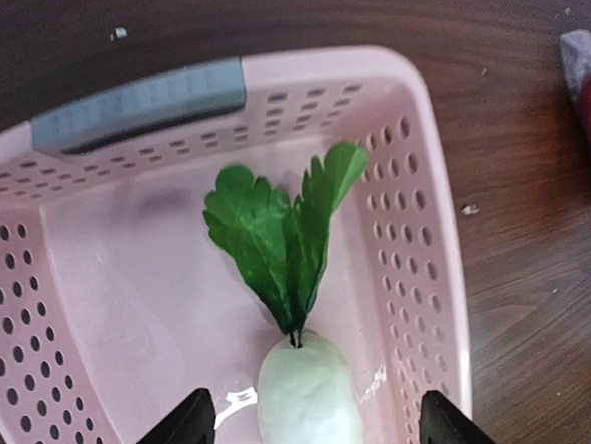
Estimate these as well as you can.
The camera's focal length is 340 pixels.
Compute the depth of the point at x=554, y=66 in camera coordinates. 0.223 meters.
Given the point at x=312, y=113 and the point at x=154, y=103, return the one farther from the camera. The point at x=312, y=113.
Compute the depth of the point at x=258, y=252 in camera coordinates. 0.155 meters.
Depth estimate for the point at x=214, y=6, please. 0.181 meters.
What's the depth to the point at x=182, y=368? 0.182 meters.
Report the depth value at the point at x=297, y=189. 0.188 meters.
